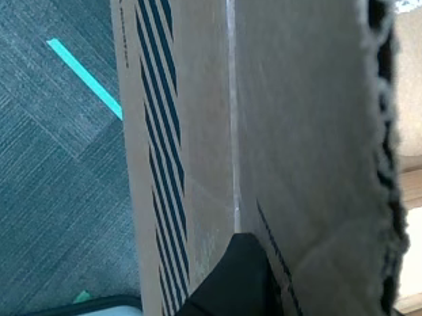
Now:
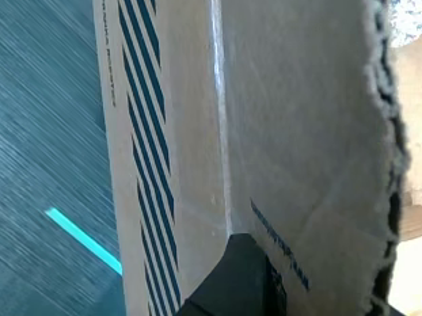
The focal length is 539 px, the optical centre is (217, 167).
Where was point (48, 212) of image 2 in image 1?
[49, 42]
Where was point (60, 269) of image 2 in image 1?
[58, 101]
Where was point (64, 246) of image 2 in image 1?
[64, 79]
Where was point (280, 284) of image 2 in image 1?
on the gripper
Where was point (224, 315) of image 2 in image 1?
on the gripper
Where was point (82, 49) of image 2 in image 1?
out of view
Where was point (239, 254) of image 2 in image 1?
on the gripper
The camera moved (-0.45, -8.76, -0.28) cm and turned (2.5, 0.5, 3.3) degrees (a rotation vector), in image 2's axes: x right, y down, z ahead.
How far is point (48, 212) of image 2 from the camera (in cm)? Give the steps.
Same point in image 1: (49, 42)
Lens distortion: small
With the camera's turn undone = (49, 42) rotated by (-2.5, -0.5, -3.3) degrees = (39, 76)
Shift in y = 76 − 212 = -136 px
Pixels from centre = 76 − 167 = -91 px
Depth = (focal length × move down − pixels from centre × move ahead) / shift = (539 × (-8.76) − (-91) × (-0.28)) / (-136) = (-4721.64 − 25.48) / (-136) = -4747.12 / (-136) = 34.9 cm
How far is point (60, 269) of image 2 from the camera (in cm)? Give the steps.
Same point in image 1: (58, 101)
Lens distortion: small
With the camera's turn undone = (58, 101) rotated by (-2.5, -0.5, -3.3) degrees = (51, 134)
Shift in y = 134 − 269 = -135 px
Pixels from centre = 134 − 167 = -33 px
Depth = (focal length × move down − pixels from centre × move ahead) / shift = (539 × (-8.76) − (-33) × (-0.28)) / (-135) = (-4721.64 − 9.24) / (-135) = -4730.88 / (-135) = 35.0 cm
